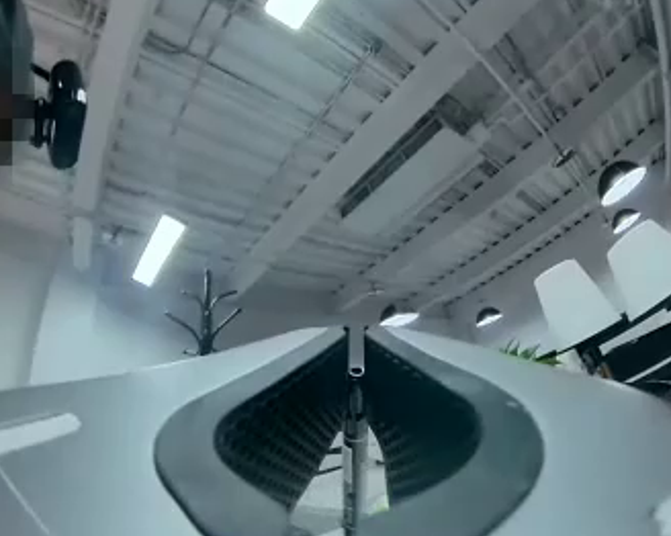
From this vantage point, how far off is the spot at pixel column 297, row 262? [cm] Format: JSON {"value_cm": 430.3}
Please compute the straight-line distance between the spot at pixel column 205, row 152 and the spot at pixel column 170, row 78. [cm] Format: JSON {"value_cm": 73.6}
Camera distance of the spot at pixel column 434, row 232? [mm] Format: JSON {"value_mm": 4048}
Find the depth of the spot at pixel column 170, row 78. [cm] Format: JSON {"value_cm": 173.4}
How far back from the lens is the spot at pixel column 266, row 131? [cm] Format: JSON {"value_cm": 232.2}
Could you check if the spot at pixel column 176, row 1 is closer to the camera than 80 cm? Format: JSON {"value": false}
